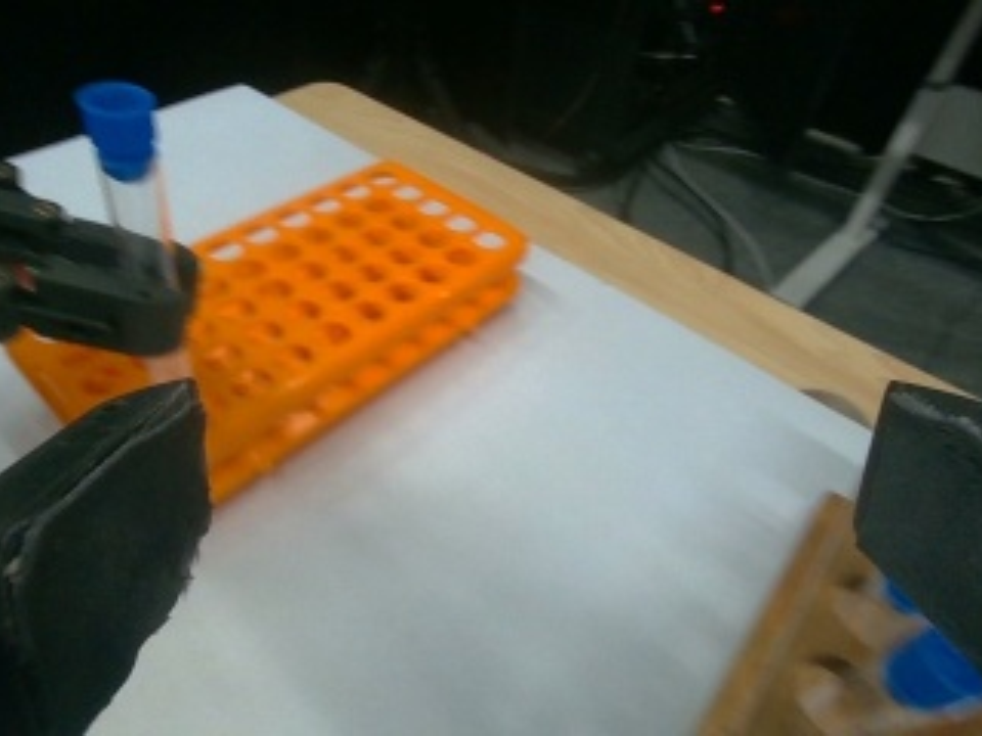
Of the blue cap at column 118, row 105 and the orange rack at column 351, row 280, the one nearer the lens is the blue cap.
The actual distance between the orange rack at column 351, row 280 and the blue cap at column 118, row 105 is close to 18 cm.
